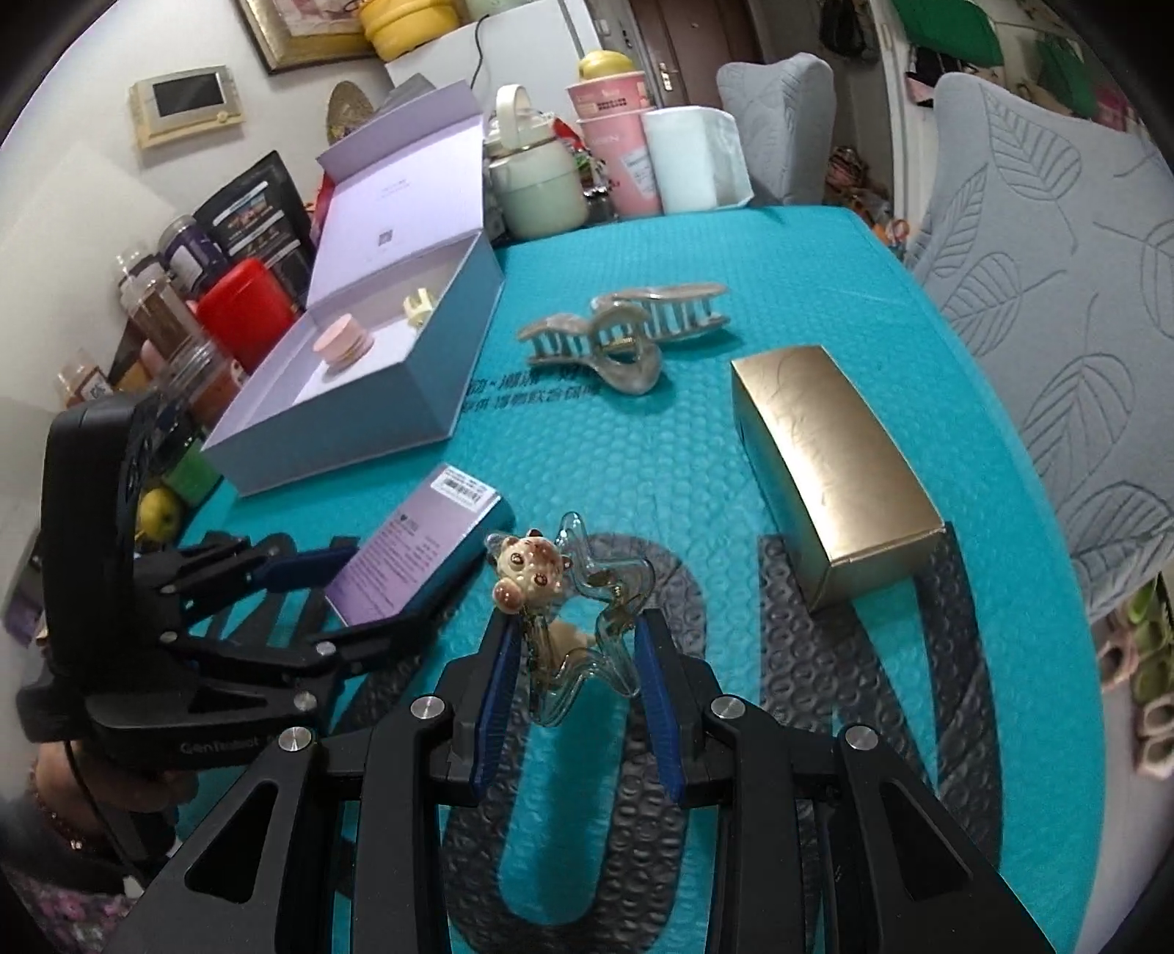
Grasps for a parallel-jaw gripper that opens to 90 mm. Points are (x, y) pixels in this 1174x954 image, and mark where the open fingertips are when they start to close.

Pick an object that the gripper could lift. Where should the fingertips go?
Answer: [[737, 550], [907, 455]]

